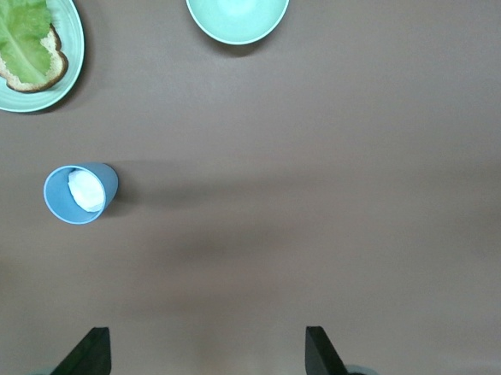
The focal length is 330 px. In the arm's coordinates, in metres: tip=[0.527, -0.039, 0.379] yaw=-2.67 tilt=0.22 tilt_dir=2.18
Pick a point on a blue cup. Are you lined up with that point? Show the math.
Blue cup: at (59, 200)
Where the gripper would land: (215, 175)
Gap right in the picture: about -0.215 m
Gap up in the picture: about -0.012 m
Picture right, in the arm's axes = (cos(yaw), sin(yaw)) = (cos(-2.67), sin(-2.67)) = (-0.891, -0.454)
Picture up, in the arm's axes = (-sin(yaw), cos(yaw)) = (0.454, -0.891)
Move = gap right * picture right + gap up * picture up = -0.215 * (-0.891, -0.454) + (-0.012) * (0.454, -0.891) = (0.186, 0.108) m
New position = tip + move = (0.527, -0.039) + (0.186, 0.108) = (0.713, 0.069) m
Length of the move = sqrt(0.186^2 + 0.108^2) = 0.215 m
Lined up (within 0.02 m)? 0.215 >= 0.02, so no
